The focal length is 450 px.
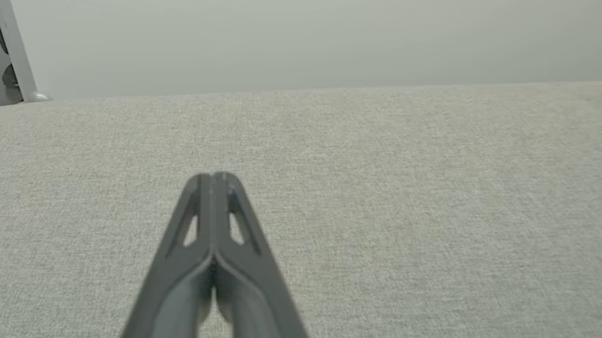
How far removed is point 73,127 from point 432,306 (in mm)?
329

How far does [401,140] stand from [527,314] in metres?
0.16

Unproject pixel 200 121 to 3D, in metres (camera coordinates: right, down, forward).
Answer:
(-0.091, -0.044, 0.402)

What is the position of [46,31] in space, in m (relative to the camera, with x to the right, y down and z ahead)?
(-0.390, -0.216, 0.623)

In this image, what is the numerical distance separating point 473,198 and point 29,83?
2.229ft

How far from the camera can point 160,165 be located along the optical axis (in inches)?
13.40

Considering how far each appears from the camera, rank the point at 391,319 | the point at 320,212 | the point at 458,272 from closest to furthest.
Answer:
the point at 391,319 < the point at 458,272 < the point at 320,212

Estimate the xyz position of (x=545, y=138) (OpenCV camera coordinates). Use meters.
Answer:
(0.190, -0.025, 0.403)

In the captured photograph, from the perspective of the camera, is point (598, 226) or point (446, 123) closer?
point (598, 226)

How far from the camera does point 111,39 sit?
645 mm

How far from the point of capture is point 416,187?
33.7 centimetres

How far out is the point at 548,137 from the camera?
406mm

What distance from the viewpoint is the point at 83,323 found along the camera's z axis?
22.9cm

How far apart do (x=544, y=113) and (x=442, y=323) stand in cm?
27.1

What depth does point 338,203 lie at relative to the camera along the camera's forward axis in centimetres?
31.8

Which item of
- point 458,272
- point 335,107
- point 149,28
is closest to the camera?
point 458,272

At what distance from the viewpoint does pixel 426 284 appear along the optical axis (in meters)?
0.27

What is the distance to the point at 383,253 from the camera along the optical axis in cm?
28.7

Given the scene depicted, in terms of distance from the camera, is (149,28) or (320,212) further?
(149,28)

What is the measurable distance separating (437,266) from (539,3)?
0.57m

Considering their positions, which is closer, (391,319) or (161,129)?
(391,319)

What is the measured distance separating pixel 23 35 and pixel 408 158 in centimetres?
60.5

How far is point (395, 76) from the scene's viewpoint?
0.74 m
